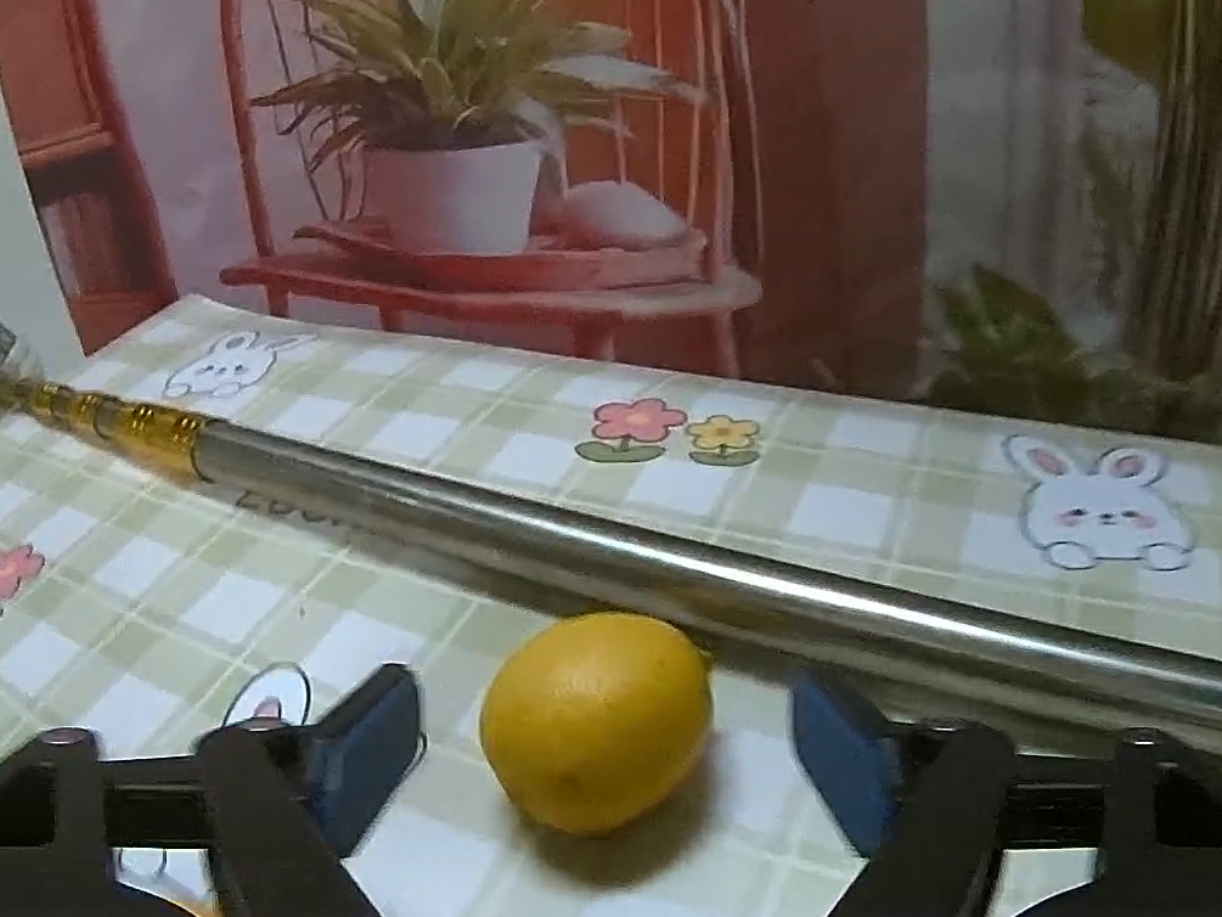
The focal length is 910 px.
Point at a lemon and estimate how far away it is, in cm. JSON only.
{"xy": [597, 712], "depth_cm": 21.0}
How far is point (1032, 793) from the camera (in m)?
0.080
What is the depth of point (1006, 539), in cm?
30.7
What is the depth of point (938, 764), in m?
0.085
